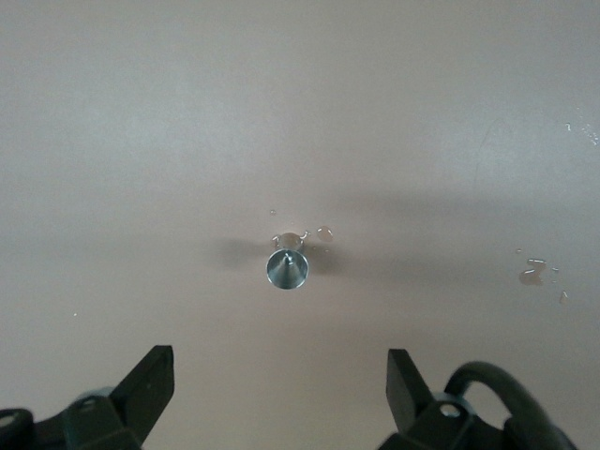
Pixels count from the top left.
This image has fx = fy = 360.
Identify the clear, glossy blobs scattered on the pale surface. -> Drops of liquid
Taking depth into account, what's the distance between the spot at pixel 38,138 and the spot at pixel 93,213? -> 4.8 inches
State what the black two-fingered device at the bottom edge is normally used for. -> Gripping and picking up objects
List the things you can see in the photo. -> A small shiny metal cone-shaped object, some drops of liquid, a pale surface, and two black gripper fingers with a cable.
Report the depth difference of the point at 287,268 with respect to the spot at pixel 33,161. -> -3.1 inches
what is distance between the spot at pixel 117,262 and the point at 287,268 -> 10.8 inches
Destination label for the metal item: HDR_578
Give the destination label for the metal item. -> HDR_578
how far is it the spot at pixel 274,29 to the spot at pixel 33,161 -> 14.9 inches
